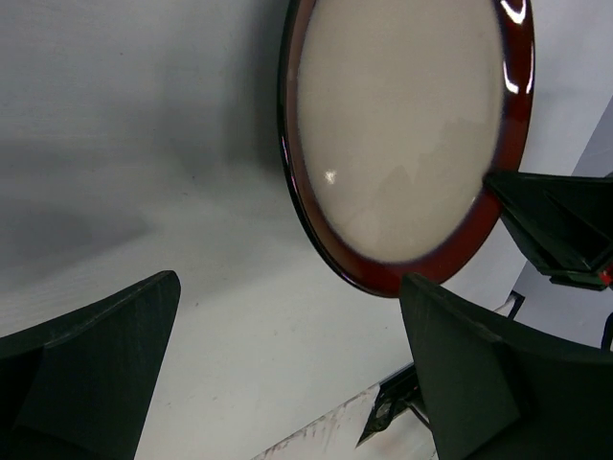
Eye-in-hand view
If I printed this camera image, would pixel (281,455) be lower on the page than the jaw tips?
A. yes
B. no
A
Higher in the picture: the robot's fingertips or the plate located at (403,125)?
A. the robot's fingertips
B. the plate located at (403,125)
B
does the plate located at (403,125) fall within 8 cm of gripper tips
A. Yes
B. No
B
